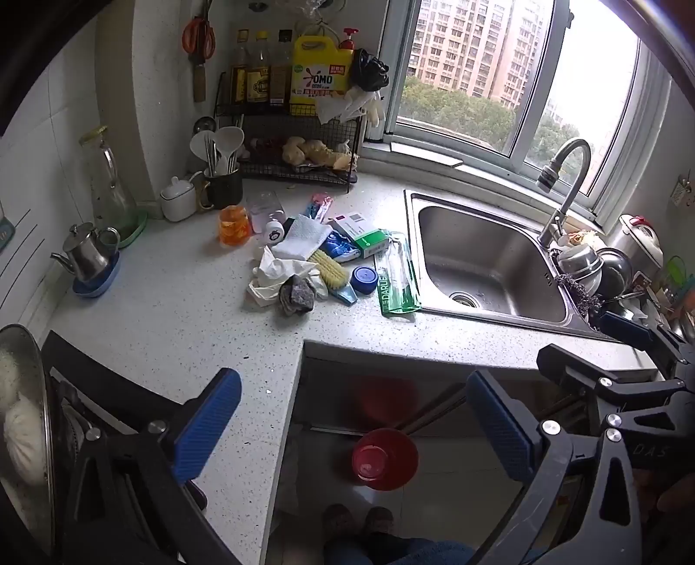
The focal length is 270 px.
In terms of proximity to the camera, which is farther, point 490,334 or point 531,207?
point 531,207

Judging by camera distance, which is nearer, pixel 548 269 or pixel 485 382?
pixel 485 382

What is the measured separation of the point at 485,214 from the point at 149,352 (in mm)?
837

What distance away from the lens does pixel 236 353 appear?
0.324 m

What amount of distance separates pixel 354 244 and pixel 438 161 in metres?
0.425

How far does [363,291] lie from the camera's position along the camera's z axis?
1.364 ft

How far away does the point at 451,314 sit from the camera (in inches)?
16.18

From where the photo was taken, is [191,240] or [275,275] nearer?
[275,275]

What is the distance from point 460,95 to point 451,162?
0.788ft

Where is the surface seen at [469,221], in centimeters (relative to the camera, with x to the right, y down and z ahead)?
(33.6, -19.7, 67.6)

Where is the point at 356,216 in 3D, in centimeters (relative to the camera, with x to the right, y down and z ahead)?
(1.2, -15.0, 51.2)

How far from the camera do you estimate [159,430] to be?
0.203 feet

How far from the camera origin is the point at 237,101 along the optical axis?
0.497 m

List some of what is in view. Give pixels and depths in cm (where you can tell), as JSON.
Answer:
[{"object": "grey wad", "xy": [298, 296], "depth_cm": 35.4}, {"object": "kettle", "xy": [87, 257]}, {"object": "orange jar", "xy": [235, 226], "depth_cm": 42.2}, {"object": "steel sink", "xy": [491, 261], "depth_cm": 75.3}, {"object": "green Darlie toothpaste pack", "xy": [398, 278], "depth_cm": 44.5}, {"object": "green-and-white box", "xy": [361, 235], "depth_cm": 47.1}]

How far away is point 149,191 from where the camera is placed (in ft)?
1.435

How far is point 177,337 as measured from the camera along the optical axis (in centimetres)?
31.9

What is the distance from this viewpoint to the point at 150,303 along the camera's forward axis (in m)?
0.345

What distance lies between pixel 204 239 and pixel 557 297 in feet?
2.680
